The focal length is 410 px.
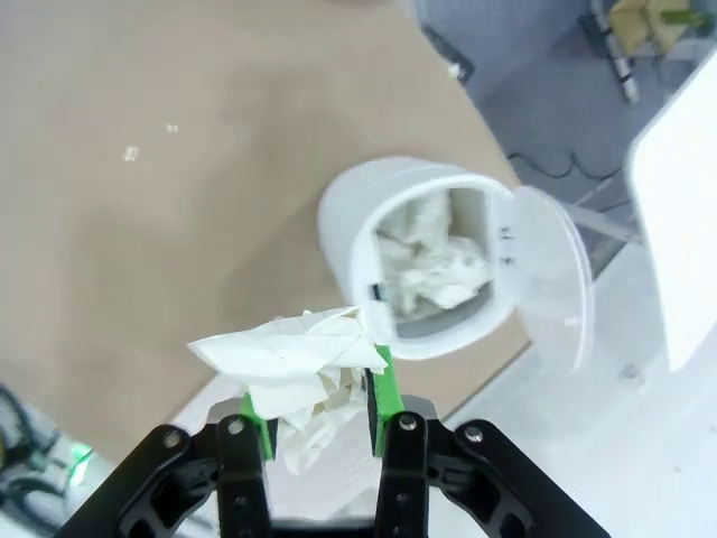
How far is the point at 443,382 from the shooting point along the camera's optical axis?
19.53 inches

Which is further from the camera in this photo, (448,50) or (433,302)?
(448,50)

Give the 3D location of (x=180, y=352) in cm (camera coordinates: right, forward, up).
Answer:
(-18.4, 38.9, -7.5)

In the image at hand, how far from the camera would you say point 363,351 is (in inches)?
4.97

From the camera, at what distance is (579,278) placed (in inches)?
7.26

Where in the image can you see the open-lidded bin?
(338, 219)

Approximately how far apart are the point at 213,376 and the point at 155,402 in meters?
0.080

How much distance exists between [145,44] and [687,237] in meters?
0.830

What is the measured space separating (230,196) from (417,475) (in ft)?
1.038

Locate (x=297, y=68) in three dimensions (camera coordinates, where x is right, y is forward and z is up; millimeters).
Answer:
(-54, 319, 183)

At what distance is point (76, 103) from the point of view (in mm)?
274

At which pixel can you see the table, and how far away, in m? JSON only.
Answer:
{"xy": [136, 225], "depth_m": 0.332}

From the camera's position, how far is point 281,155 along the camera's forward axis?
0.345 meters

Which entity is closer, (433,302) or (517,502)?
(517,502)

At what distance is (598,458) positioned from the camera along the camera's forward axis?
1143 millimetres

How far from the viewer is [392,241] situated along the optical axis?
340 mm

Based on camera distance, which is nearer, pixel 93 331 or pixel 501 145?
pixel 93 331

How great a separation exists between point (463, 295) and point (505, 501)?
252 mm

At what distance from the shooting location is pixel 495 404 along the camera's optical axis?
1.589 m
